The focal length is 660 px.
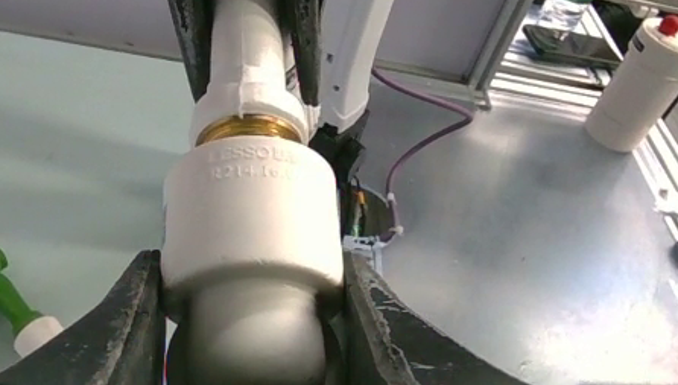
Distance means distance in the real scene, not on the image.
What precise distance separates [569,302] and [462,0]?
416mm

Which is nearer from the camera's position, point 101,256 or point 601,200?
point 101,256

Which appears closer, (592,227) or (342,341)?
(342,341)

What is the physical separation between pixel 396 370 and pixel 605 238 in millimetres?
771

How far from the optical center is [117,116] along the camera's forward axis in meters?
0.728

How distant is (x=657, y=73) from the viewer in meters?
0.848

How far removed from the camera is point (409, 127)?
0.854m

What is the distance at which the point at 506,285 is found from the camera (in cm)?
69.8

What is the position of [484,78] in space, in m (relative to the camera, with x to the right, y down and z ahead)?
(0.202, -0.161, 0.945)

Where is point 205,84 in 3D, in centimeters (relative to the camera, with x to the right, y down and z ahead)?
(-3.6, -2.9, 17.2)

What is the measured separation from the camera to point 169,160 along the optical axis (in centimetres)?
70.1

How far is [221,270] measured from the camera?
11.5cm

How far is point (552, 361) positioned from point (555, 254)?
14.6cm

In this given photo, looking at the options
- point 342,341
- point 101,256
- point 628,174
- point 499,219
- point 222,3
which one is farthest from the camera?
point 628,174

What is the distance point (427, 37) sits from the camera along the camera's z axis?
0.921m

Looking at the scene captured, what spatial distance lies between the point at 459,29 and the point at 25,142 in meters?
0.584

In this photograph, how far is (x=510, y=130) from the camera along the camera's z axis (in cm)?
90.2

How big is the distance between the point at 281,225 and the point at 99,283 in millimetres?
499

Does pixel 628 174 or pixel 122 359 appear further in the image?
pixel 628 174

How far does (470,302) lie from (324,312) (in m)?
0.565

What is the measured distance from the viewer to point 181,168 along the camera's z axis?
131 mm

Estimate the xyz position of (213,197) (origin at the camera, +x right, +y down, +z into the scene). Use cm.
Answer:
(-2.4, 0.1, 12.3)

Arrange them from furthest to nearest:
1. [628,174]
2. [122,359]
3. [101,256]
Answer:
[628,174]
[101,256]
[122,359]
